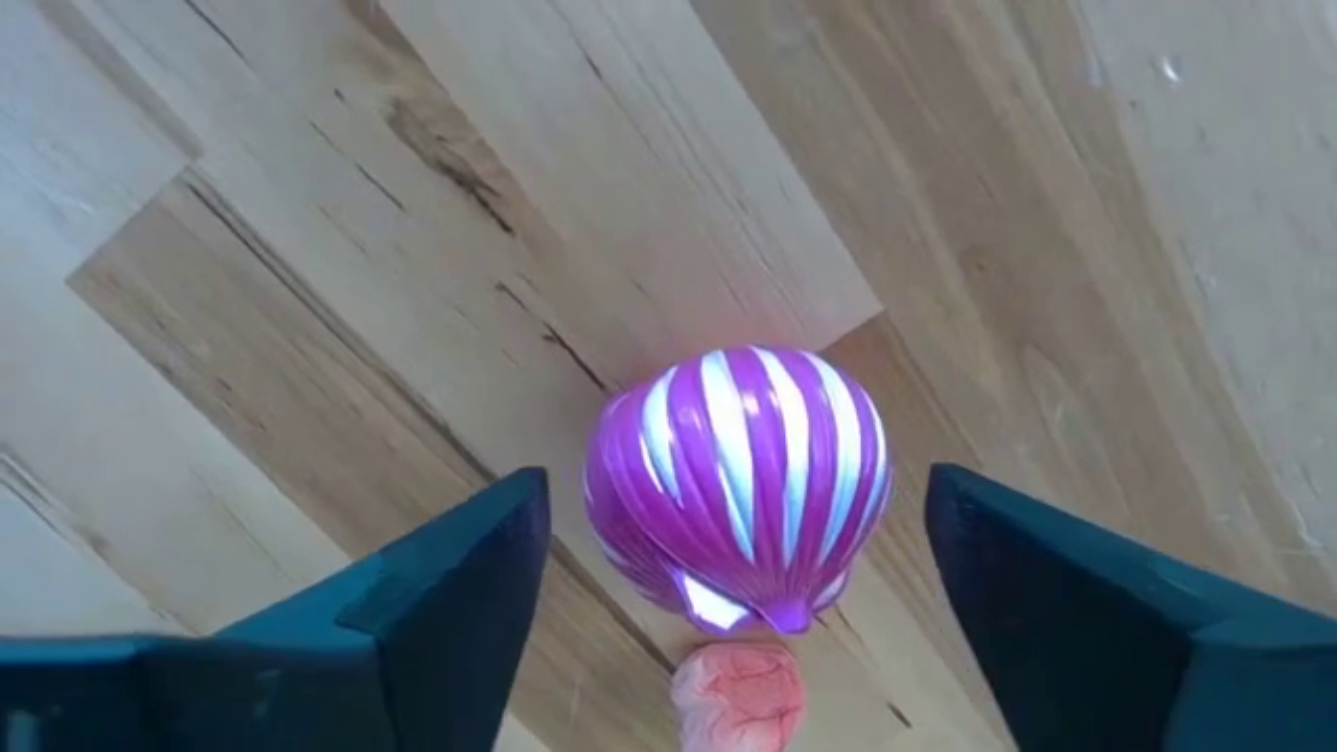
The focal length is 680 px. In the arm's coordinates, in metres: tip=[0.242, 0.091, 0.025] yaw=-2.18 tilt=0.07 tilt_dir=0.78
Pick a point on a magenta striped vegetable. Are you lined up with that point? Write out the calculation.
Magenta striped vegetable: at (740, 452)
Going straight down, the gripper lands at: (740, 494)
Offset right in the picture ≈ -0.001 m
Offset up in the picture ≈ 0.012 m
Picture right, in the arm's axes = (cos(yaw), sin(yaw)) = (cos(-2.18), sin(-2.18)) = (-0.572, -0.820)
Picture up, in the arm's axes = (-sin(yaw), cos(yaw)) = (0.820, -0.572)
Move = offset right × picture right + offset up × picture up = -0.001 × (-0.572, -0.820) + 0.012 × (0.820, -0.572) = (0.010, -0.006) m
New position = tip + move = (0.242, 0.091) + (0.010, -0.006) = (0.252, 0.085) m
Distance to move = √(0.010² + (-0.006)²) = 0.012 m
Lined up (within 0.02 m)? 0.012 < 0.02, so yes
